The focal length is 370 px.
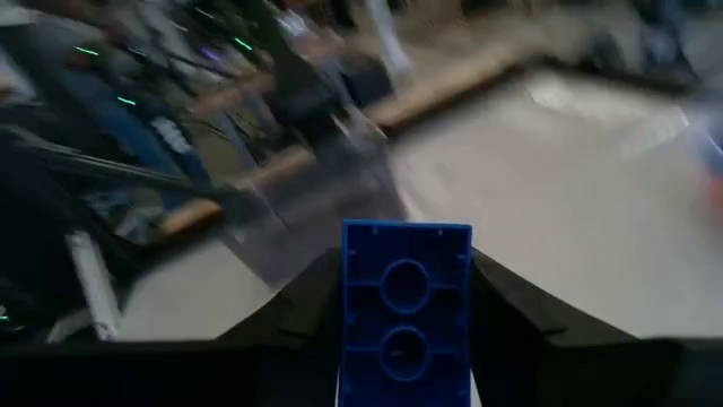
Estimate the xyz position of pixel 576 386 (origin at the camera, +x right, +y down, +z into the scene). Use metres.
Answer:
(0.031, 0.026, 0.052)

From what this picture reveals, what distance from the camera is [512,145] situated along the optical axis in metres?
0.46

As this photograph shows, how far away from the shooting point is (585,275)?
0.28 m

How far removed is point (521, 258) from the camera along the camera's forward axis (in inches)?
12.44

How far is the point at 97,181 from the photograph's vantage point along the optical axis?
491 mm

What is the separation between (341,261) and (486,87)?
58.2 centimetres

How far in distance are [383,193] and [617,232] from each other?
0.683ft

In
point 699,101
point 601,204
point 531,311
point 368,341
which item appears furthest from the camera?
point 699,101

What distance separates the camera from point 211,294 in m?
0.46

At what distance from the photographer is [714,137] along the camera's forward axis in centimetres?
26.4

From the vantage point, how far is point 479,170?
0.44 meters

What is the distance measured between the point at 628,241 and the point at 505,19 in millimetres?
3415

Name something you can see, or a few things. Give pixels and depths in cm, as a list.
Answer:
- blue block [403, 313]: 8.6 cm

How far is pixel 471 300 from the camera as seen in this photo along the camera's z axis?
0.09 metres

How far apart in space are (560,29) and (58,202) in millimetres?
2888

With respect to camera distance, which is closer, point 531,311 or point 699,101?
point 531,311

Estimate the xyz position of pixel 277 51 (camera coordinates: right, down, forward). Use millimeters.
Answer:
(-115, -213, 519)

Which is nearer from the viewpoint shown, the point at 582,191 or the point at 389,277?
the point at 389,277
